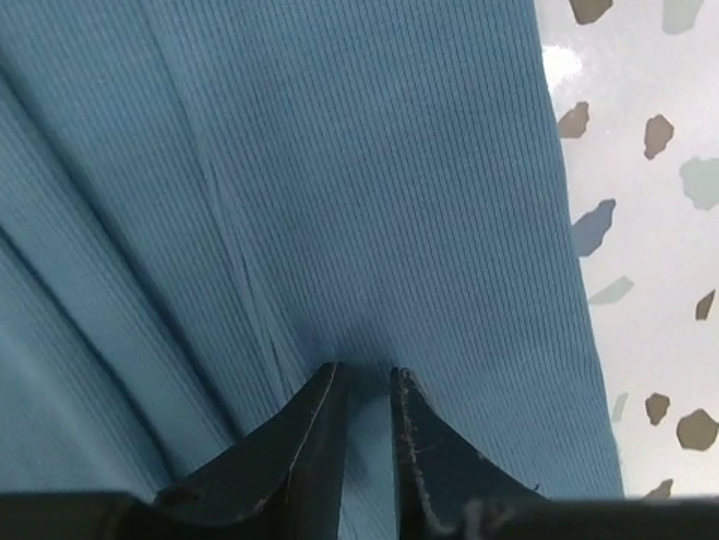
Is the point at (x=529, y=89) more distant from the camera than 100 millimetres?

yep

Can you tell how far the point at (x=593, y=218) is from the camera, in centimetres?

15.5

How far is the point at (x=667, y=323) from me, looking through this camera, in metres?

0.170

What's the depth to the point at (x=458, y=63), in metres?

0.133

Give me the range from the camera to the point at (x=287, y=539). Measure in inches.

2.6

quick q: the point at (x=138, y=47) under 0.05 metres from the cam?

nope

